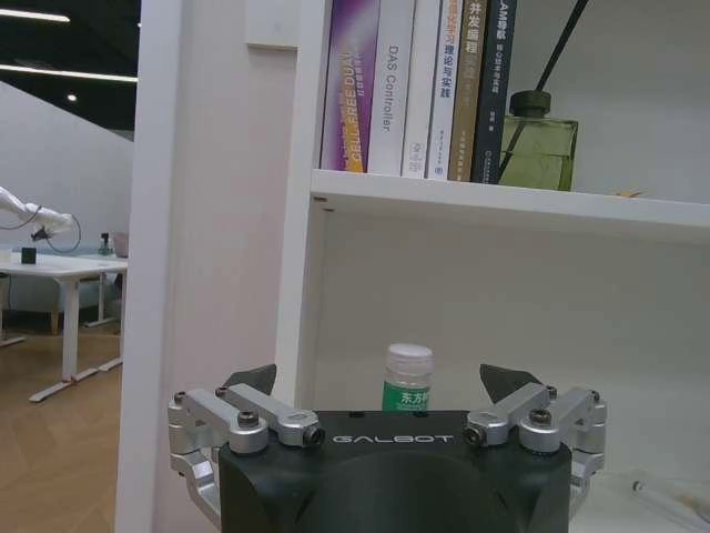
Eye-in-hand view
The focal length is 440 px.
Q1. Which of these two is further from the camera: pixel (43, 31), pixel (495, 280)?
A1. Pixel (43, 31).

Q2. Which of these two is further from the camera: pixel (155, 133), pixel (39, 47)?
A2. Pixel (39, 47).

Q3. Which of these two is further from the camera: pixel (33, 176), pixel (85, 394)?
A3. Pixel (33, 176).

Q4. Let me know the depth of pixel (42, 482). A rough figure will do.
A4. 1.7 m.

